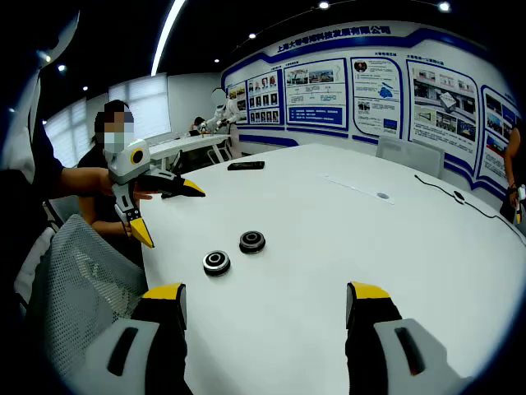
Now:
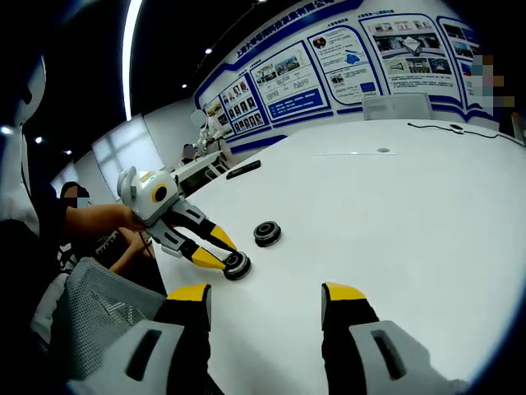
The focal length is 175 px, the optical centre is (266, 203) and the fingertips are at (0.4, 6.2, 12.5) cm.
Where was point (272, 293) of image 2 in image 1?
[244, 299]
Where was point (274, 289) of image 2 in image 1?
[247, 296]
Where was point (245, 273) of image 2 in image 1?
[223, 273]
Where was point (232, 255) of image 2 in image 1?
[215, 253]
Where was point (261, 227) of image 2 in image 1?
[249, 235]
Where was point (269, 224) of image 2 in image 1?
[256, 234]
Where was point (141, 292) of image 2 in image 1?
[121, 261]
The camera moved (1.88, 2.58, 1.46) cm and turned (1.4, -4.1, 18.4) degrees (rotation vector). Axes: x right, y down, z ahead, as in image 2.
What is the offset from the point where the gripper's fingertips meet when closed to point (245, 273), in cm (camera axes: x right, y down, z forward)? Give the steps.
In image 1: (223, 273)
Lens distortion: small
With the camera's turn undone = (223, 273) rotated by (-1.4, 4.1, -18.4) degrees = (260, 285)
Parallax in x = 260 − 245 = 15 px
Pixels from centre = 260 − 266 = -6 px
Depth = (focal length × move right − pixels from centre × move ahead) ÷ parallax = (175 × 1.88 − (-6) × 1.46) ÷ 15 = (329 − (-8.76)) ÷ 15 = 337.76 ÷ 15 = 22.5 cm
Right of the camera ≈ -2.9 cm
Down from the camera ≈ 9.5 cm
Offset = (right, down, depth) − fingertips = (-2.9, 9.5, 22.5) − (0.4, 6.2, 12.5) = (-3.3, 3.3, 10.0) cm
Would closing now pinch that exact spot? no
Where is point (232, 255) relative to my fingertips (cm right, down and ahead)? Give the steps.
In image 1: (215, 253)
Lens distortion: small
With the camera's turn undone = (215, 253) rotated by (-1.4, 4.1, -18.4) degrees = (247, 268)
Parallax in x = 247 − 232 = 15 px
Pixels from centre = 247 − 266 = -19 px
Depth = (focal length × move right − pixels from centre × move ahead) ÷ parallax = (175 × 1.88 − (-19) × 1.46) ÷ 15 = (329 − (-27.74)) ÷ 15 = 356.74 ÷ 15 = 23.8 cm
Right of the camera ≈ -4.9 cm
Down from the camera ≈ 7.4 cm
Offset = (right, down, depth) − fingertips = (-4.9, 7.4, 23.8) − (0.4, 6.2, 12.5) = (-5.3, 1.2, 11.3) cm
Would closing now pinch that exact spot? no
